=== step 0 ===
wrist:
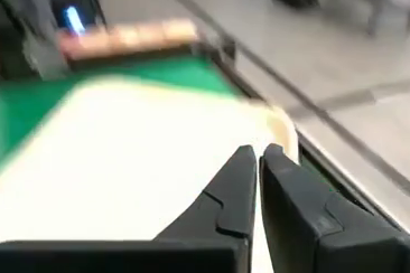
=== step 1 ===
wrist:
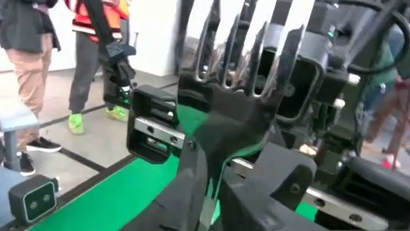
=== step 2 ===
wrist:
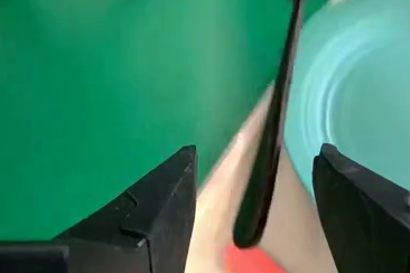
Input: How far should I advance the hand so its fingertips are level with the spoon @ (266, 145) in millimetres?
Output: 122
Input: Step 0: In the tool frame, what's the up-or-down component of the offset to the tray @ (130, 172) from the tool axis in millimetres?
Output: down 185
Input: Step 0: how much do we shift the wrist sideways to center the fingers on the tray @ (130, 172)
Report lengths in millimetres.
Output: left 133
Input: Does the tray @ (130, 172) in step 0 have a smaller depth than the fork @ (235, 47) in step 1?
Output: no
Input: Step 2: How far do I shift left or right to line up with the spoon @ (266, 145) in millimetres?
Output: right 15
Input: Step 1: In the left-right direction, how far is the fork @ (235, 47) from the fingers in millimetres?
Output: right 9
